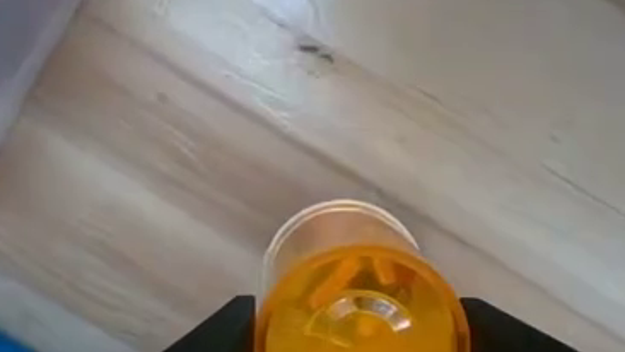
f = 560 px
Q1. Along the viewing direction, how far away is the point at (559, 257) in mm? Number only.
A1. 160

Q2. Compute the depth of the point at (601, 142) in camera coordinates. Measure in mm. Number only.
A2. 159

Q3. Give me the depth of the point at (564, 265). Measure in mm. Number only.
A3. 160

Q4. What's the spatial distance between the point at (560, 204) and the point at (559, 257) in mm? Number only.
A4. 15

Q5. How far does the point at (465, 275) lie from the point of view of this shot in mm? Number only.
A5. 160

